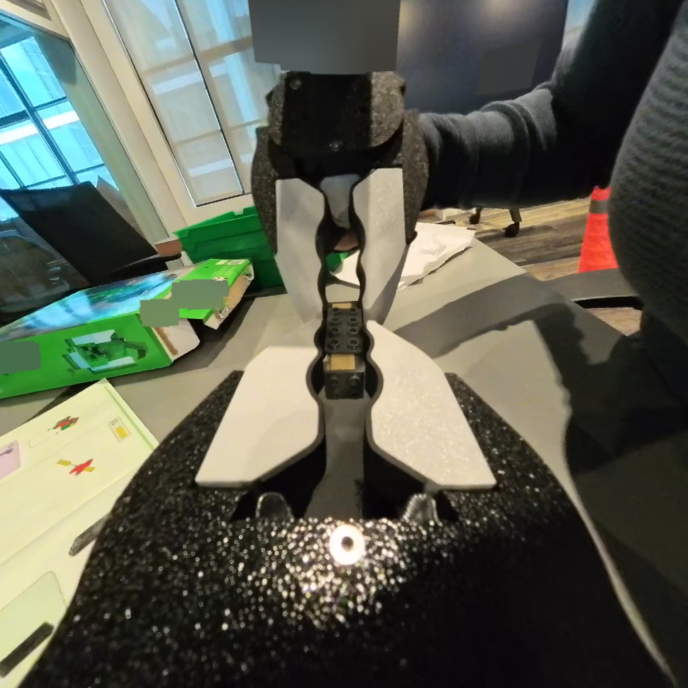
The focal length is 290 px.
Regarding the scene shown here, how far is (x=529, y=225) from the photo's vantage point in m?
2.621

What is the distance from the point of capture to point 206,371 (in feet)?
1.107

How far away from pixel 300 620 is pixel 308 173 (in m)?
0.177

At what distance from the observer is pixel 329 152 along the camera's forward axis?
0.150 m

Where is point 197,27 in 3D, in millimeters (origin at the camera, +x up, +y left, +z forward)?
(3317, 1530, 3024)

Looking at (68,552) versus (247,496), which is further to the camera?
(68,552)

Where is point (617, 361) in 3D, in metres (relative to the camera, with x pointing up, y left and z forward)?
(-0.014, -0.209, 0.220)

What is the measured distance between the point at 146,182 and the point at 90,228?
9.969 feet

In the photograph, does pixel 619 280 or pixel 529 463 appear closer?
pixel 529 463

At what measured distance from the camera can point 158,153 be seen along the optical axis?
11.594 ft

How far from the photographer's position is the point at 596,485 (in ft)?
0.501

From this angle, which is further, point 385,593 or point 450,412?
point 450,412

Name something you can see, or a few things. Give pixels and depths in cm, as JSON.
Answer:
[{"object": "black-and-tan brick assembly", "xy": [343, 352], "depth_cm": 11.8}, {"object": "green box", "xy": [100, 335], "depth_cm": 33.5}, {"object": "grey table", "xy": [484, 316], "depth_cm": 31.2}]

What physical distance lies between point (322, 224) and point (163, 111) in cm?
470.7

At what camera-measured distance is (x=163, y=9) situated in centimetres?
295.7

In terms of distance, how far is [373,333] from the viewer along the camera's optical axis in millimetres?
116

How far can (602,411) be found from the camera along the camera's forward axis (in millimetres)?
188

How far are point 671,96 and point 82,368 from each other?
53.6 cm
